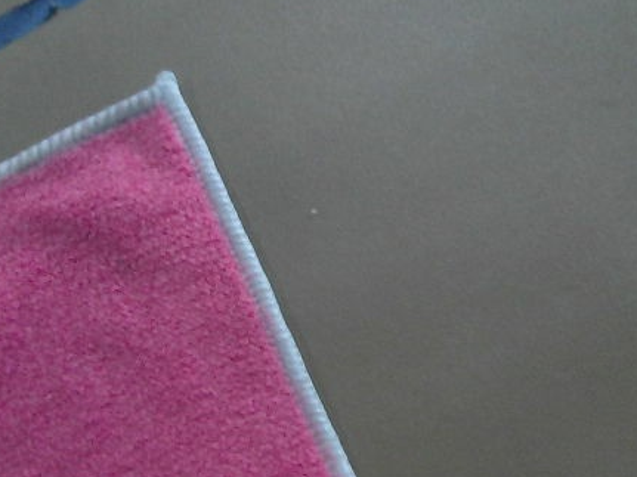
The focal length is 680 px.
The range from the camera to the spot at (x=359, y=104) is 21 centimetres.
The estimated distance from the spot at (x=80, y=87) to the spot at (x=457, y=136) is 12 centimetres.
Between the spot at (x=151, y=232) and the spot at (x=204, y=421), the distance is 6 centimetres.
